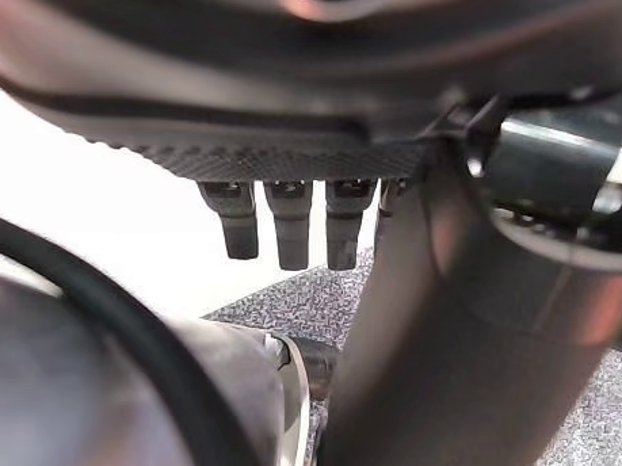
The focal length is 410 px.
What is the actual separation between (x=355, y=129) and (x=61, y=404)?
64mm

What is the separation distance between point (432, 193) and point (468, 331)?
1.00 inches

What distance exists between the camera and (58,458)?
0.057 metres

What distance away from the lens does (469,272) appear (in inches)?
2.70

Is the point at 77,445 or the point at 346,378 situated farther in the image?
the point at 346,378

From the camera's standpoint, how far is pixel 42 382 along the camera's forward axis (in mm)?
65

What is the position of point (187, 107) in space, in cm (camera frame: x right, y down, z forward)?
(-1.8, -1.8, 6.4)

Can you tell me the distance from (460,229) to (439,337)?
0.021m

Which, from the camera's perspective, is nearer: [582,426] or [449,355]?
[449,355]

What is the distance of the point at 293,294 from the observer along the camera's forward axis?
51.2 cm

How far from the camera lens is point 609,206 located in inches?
2.59

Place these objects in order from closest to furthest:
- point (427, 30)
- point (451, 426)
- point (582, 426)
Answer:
point (427, 30), point (451, 426), point (582, 426)

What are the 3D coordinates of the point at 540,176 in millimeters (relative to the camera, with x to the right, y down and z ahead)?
(34, -8, 63)

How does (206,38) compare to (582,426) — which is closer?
(206,38)

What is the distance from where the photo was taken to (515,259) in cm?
6.4

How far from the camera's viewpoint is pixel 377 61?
0.190 feet

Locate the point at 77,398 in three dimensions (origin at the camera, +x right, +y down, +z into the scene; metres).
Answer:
(-0.038, 0.027, 0.065)

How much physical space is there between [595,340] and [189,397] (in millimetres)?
69

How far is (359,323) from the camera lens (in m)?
0.094

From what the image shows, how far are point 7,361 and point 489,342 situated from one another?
81 millimetres

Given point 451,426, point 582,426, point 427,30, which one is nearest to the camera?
point 427,30

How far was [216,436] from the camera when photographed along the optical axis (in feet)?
0.211

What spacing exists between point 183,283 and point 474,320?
1.566 feet
